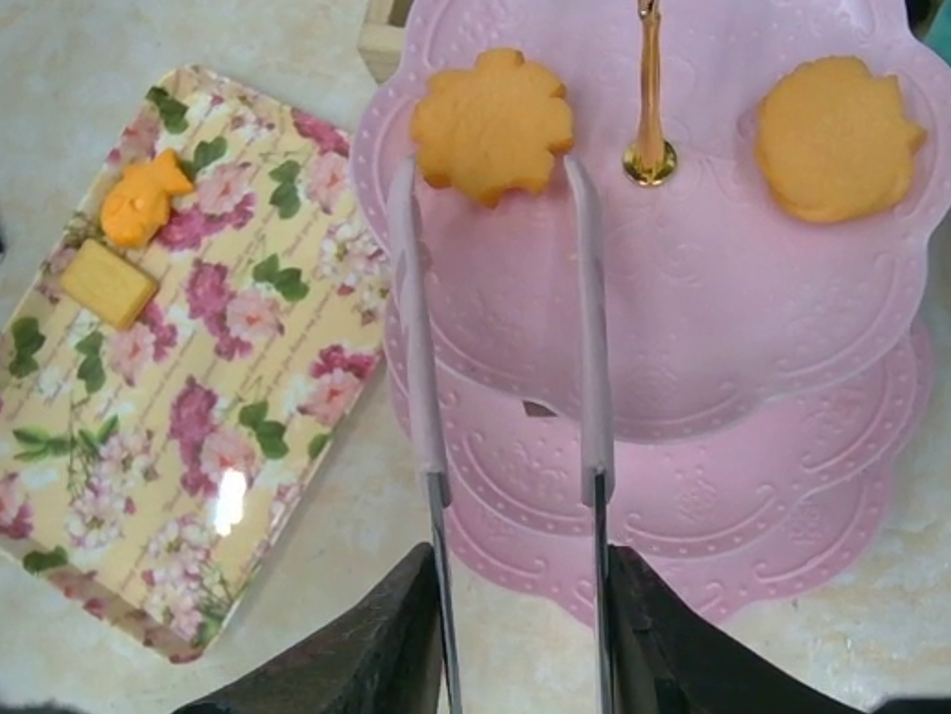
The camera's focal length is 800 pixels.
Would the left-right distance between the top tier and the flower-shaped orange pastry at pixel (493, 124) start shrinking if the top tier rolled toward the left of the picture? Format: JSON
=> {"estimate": "yes"}
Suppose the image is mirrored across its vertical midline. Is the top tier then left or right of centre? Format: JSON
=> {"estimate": "left"}
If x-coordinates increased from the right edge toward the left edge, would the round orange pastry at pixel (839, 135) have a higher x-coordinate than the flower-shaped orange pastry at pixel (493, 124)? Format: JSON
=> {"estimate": "no"}
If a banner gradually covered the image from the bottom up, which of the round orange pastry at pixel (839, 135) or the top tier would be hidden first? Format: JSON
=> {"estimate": "the top tier"}
